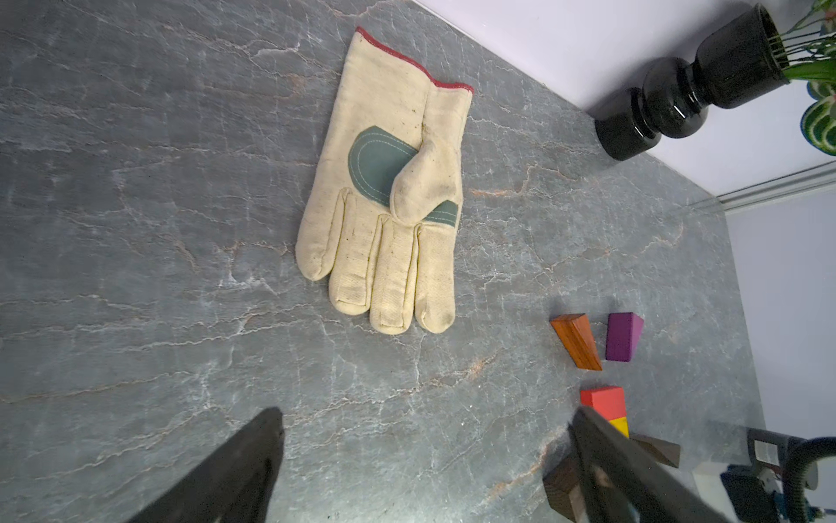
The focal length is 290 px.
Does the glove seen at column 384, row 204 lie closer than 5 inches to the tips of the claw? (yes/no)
no
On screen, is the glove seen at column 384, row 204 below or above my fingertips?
above
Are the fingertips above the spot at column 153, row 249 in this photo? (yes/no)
no
